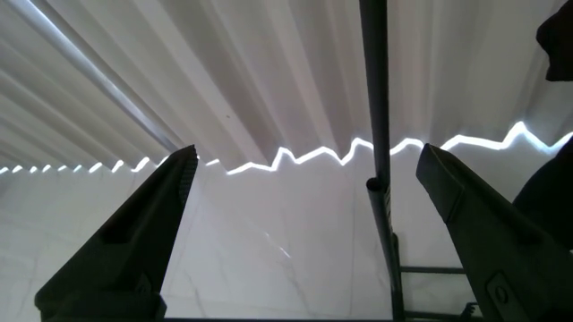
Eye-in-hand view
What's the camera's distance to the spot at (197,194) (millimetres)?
1431 mm
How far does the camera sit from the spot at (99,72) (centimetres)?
107.3 cm
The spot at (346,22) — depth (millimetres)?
739 mm
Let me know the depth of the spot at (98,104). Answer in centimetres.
123.0 cm
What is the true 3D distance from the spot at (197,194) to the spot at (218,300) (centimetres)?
51.1 cm
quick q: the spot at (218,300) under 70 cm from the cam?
No
